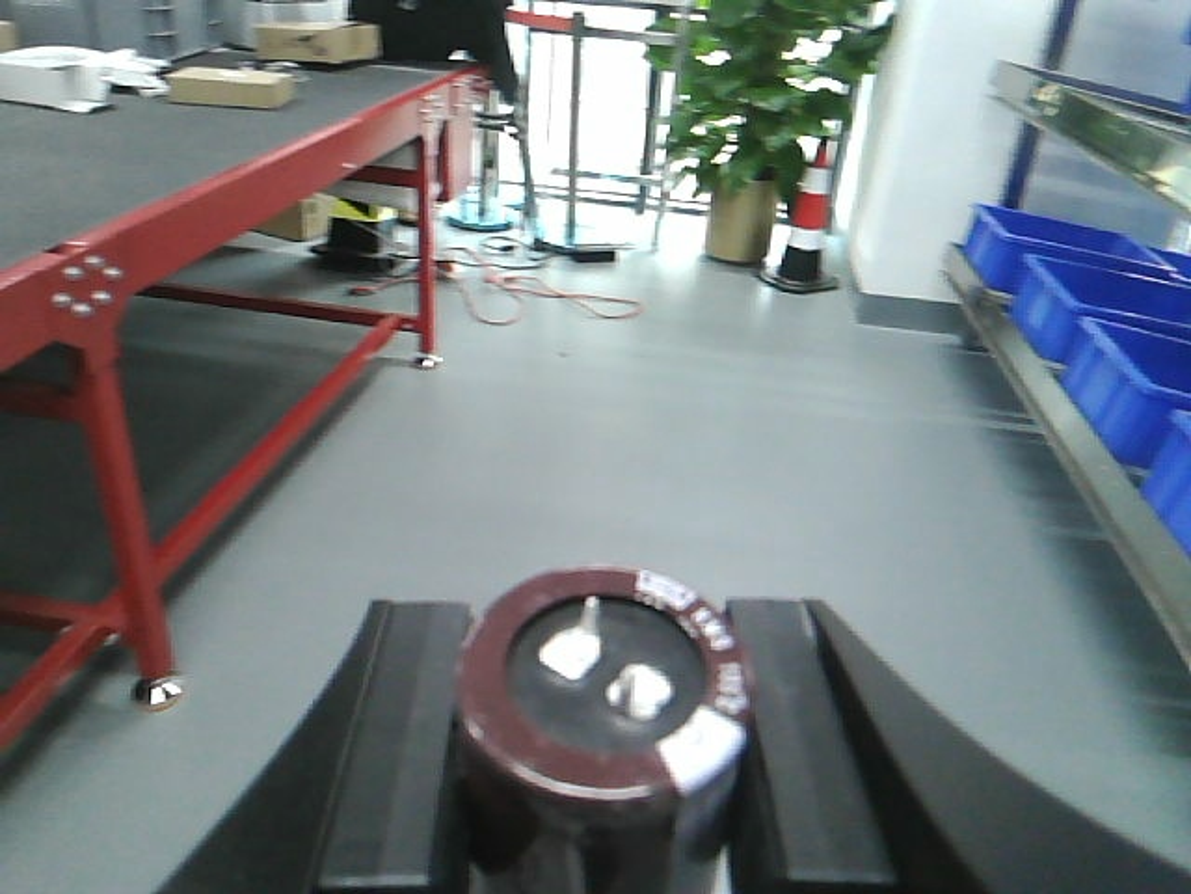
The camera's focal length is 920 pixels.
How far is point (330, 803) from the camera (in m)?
0.082
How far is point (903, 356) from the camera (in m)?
2.843
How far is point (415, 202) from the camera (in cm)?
240.7
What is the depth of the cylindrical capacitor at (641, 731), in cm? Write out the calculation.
Real span ≈ 2.8 cm
Endpoints: (462, 731), (745, 731)
Span in pixels = 745 − 462 = 283 px
Distance = focal length × real span ÷ span in pixels = 920 × 2.8 ÷ 283 = 9.1 cm
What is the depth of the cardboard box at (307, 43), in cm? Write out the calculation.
Real span ≈ 31.5 cm
Endpoints: (257, 43), (380, 43)
Span in pixels = 380 − 257 = 123 px
Distance = focal length × real span ÷ span in pixels = 920 × 31.5 ÷ 123 = 235.6 cm
